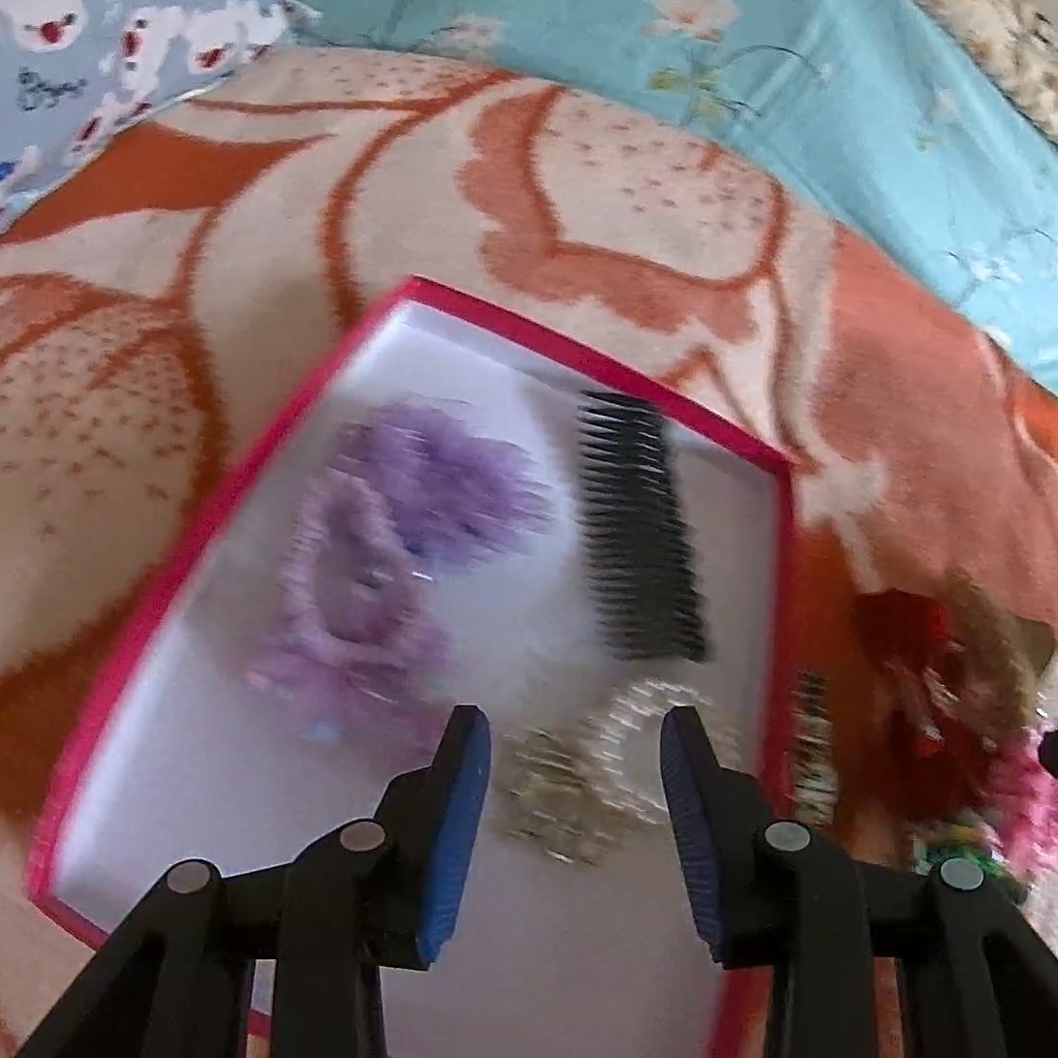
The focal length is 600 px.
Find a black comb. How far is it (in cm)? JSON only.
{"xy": [637, 535], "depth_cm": 24.5}
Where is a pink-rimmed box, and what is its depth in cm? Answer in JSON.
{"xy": [577, 990], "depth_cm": 15.2}
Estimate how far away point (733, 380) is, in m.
0.349
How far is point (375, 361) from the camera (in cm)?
24.2
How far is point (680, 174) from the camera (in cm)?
37.7
